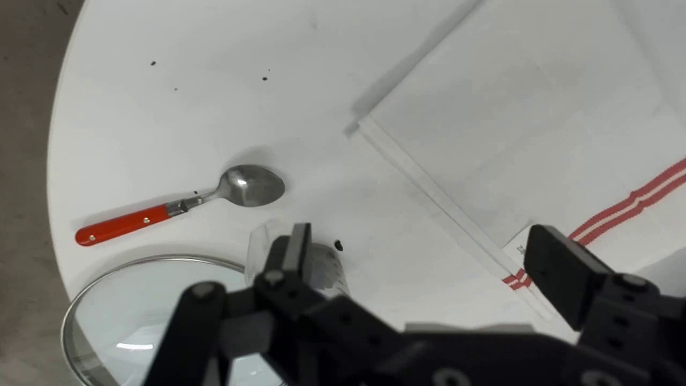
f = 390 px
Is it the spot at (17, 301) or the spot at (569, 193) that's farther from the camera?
The spot at (17, 301) sits farther back.
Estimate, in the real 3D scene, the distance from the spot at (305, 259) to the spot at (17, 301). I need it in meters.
1.590m
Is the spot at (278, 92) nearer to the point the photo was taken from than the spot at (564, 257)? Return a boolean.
False
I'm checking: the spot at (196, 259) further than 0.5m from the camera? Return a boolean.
False
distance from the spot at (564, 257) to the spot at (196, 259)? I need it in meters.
Best guess: 0.326m.
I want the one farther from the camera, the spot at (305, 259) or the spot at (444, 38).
The spot at (444, 38) is further away.
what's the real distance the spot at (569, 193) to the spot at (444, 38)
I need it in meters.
Roughly 0.201m in a straight line.
